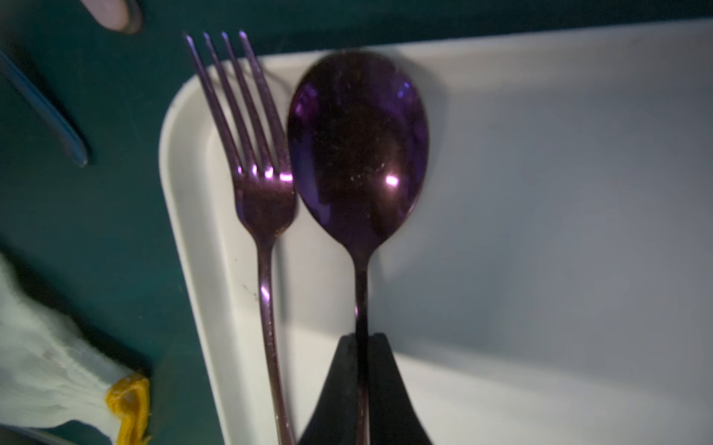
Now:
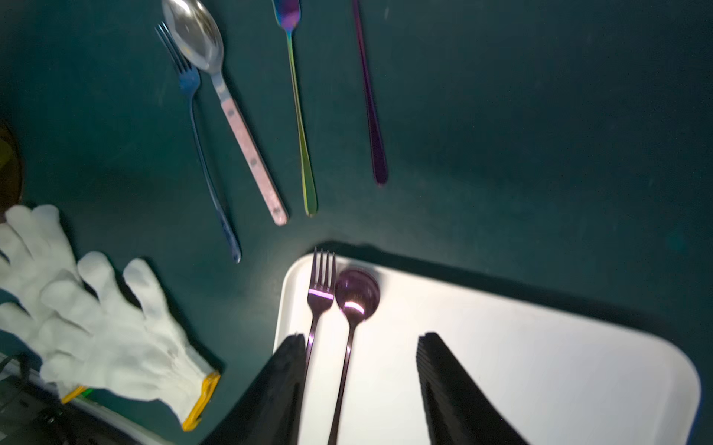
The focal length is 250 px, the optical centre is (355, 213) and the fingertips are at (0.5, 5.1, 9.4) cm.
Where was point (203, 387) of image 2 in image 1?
[110, 404]
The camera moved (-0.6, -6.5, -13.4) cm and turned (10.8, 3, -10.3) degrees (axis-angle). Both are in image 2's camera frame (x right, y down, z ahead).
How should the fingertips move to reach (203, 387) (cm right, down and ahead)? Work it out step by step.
Match in image 1: (110, 404)
Lens distortion: small
With the camera's turn undone = (110, 404) rotated by (-10.8, -3, 10.3) degrees = (-8, 444)
Disparity in x = -8 - 203 = -211 px
Pixels from centre = -8 - 355 = -363 px
Depth = (focal length * move right - pixels from centre * move ahead) / disparity = (250 * (-0.6) - (-363) * (-13.4)) / (-211) = (-150 - 4864.2) / (-211) = -5014.2 / (-211) = 23.8 cm
Right of the camera: about -14.6 cm
Down from the camera: about 15.6 cm
From the fingertips = (right, down, depth) - fingertips = (-14.6, 15.6, 23.8) - (0.5, 5.1, 9.4) = (-15.1, 10.5, 14.4) cm
Between the fingers? no
